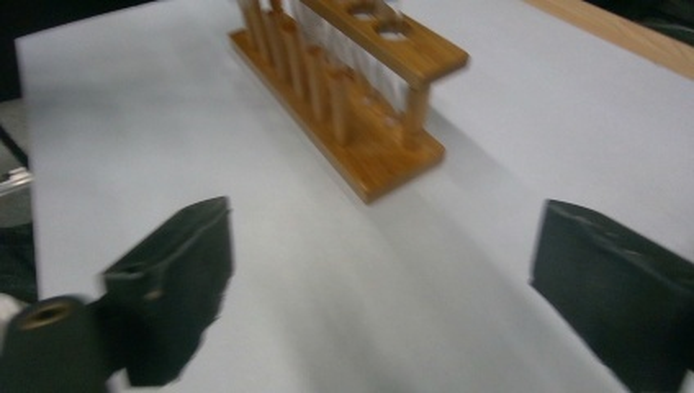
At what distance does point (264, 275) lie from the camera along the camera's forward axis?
0.682ft

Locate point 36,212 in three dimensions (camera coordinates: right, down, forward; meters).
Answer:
(-0.213, 0.011, 0.243)

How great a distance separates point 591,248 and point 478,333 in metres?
0.13

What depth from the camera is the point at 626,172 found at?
0.804 feet

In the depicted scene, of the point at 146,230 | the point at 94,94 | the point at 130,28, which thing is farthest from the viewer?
the point at 130,28

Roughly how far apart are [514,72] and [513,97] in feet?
0.12

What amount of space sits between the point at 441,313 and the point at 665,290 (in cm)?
14.2

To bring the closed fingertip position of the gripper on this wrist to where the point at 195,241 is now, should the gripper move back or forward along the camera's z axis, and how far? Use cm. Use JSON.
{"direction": "back", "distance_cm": 4.3}

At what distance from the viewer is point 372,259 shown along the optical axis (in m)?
0.21

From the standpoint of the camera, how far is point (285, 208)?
237 mm

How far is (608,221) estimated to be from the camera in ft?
0.24

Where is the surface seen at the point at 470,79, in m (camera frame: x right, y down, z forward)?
(0.110, -0.104, 0.316)

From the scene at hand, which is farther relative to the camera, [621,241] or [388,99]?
[388,99]

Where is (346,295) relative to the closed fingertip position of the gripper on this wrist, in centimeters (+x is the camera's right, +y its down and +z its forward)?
(-0.9, 4.9, 8.7)

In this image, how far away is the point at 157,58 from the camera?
35.6 centimetres

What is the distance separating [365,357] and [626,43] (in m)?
0.43

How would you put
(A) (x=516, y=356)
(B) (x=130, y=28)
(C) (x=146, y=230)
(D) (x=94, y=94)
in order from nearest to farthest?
1. (A) (x=516, y=356)
2. (C) (x=146, y=230)
3. (D) (x=94, y=94)
4. (B) (x=130, y=28)

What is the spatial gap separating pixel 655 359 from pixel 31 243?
15.53 inches

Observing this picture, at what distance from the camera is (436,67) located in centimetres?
18.3

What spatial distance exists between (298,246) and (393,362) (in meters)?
0.09

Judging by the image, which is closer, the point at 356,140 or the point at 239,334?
the point at 239,334

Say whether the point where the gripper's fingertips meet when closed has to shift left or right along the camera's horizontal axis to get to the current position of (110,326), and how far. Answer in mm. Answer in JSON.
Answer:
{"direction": "left", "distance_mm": 48}

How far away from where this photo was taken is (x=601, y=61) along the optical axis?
325 mm

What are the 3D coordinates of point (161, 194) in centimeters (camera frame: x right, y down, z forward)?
(-13.0, -0.1, 24.9)

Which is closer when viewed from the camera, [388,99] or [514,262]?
[514,262]

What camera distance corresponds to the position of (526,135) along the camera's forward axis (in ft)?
0.89

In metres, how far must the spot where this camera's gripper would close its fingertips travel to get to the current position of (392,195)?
0.13
